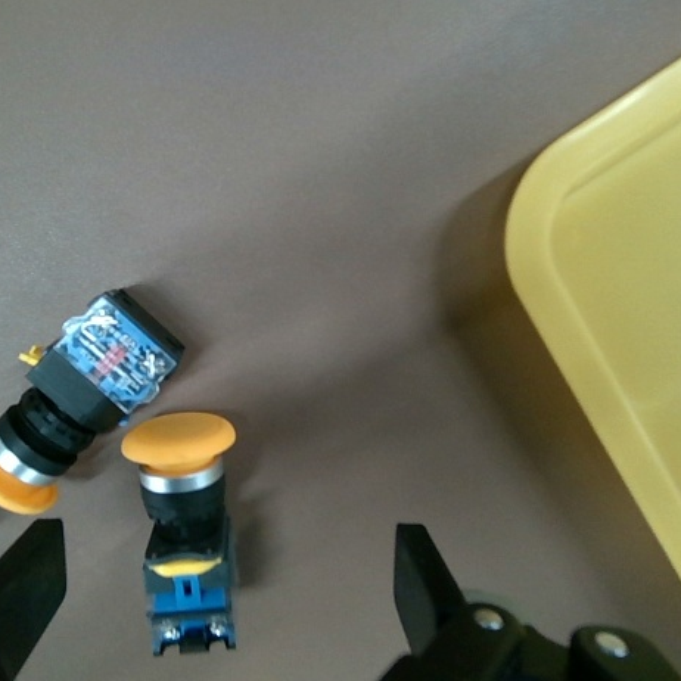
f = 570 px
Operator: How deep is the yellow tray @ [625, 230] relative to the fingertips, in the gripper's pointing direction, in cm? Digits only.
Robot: 5.6
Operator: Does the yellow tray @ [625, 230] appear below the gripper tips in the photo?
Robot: no
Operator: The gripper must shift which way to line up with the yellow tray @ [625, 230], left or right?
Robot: right
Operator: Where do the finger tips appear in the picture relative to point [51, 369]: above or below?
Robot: below
